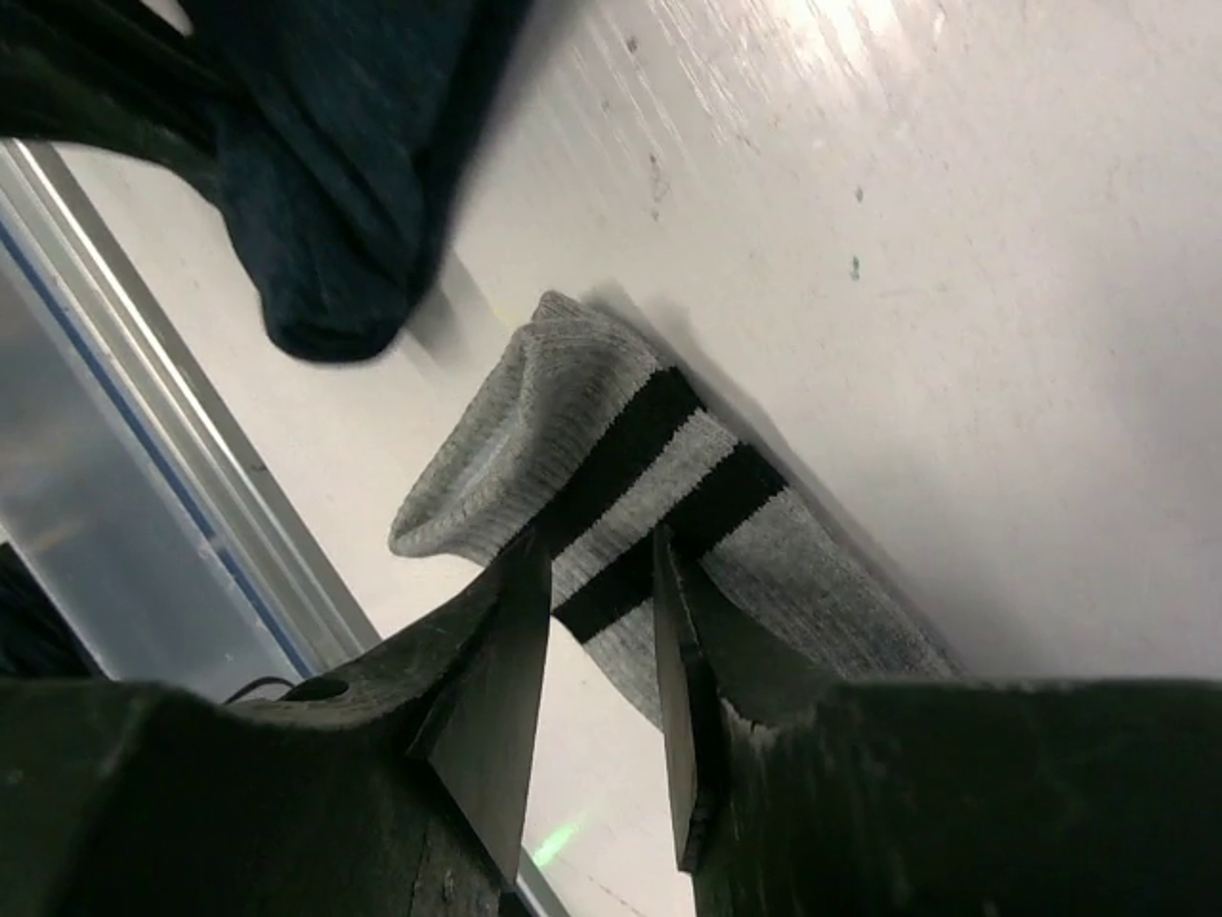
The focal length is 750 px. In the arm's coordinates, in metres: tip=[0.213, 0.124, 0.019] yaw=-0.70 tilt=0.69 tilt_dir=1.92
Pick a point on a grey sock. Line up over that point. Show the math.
Grey sock: at (764, 554)
Going straight down, the gripper lands at: (604, 544)
Offset right in the picture ≈ 0.033 m
Offset up in the picture ≈ 0.011 m
Picture right, in the arm's axes = (cos(yaw), sin(yaw)) = (cos(-0.70), sin(-0.70)) = (0.765, -0.644)
Picture up, in the arm's axes = (-sin(yaw), cos(yaw)) = (0.644, 0.765)
Move = offset right * picture right + offset up * picture up = 0.033 * (0.765, -0.644) + 0.011 * (0.644, 0.765) = (0.032, -0.013) m
Target = tip + move = (0.213, 0.124) + (0.032, -0.013) = (0.245, 0.111) m
Distance to move = sqrt(0.032^2 + (-0.013)^2) = 0.035 m
Lined up before the move (within 0.02 m)? 0.035 >= 0.02, so no
